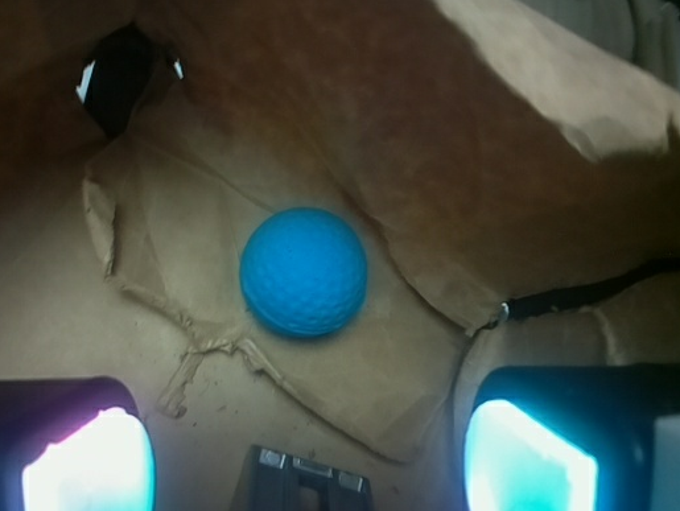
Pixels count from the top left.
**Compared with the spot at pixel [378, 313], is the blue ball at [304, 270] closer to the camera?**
yes

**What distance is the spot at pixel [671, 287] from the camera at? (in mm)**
107 millimeters

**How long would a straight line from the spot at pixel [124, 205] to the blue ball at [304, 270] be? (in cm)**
7.0 centimeters

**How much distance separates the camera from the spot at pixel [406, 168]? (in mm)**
137 millimeters

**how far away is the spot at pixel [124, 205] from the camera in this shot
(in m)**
0.146 meters

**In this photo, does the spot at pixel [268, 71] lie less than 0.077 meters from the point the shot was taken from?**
no

